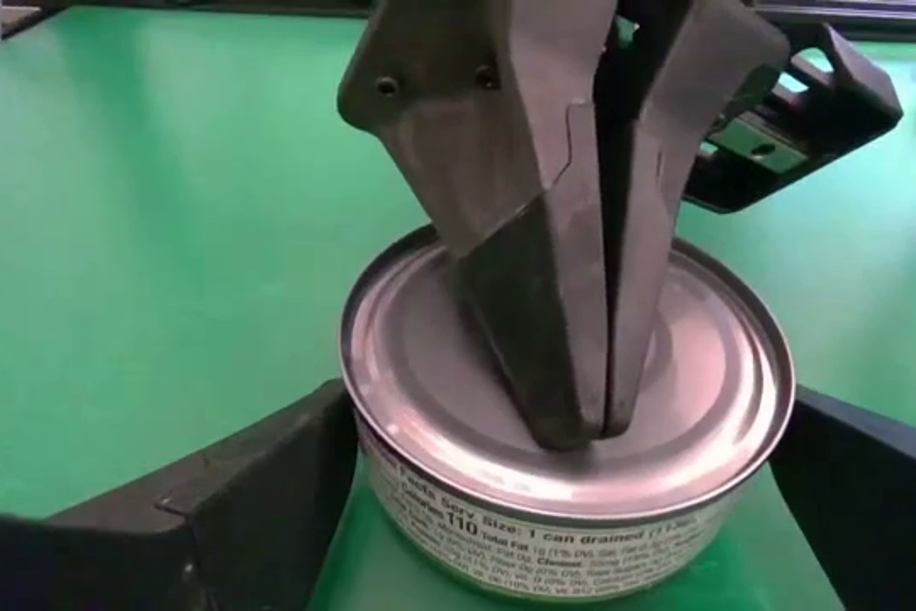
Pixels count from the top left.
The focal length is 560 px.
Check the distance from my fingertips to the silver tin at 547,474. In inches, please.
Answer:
1.1 inches.
